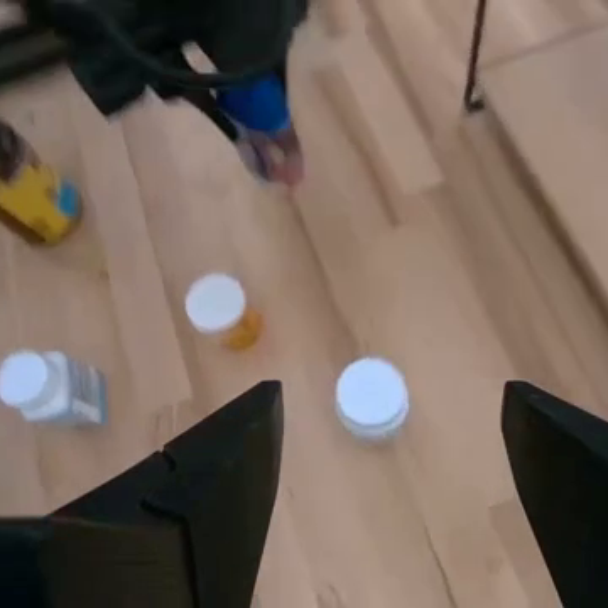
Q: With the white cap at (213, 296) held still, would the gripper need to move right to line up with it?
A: no
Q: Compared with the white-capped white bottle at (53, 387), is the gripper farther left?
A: no
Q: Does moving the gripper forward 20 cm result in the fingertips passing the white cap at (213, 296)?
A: no
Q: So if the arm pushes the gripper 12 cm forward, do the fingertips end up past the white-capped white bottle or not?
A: no
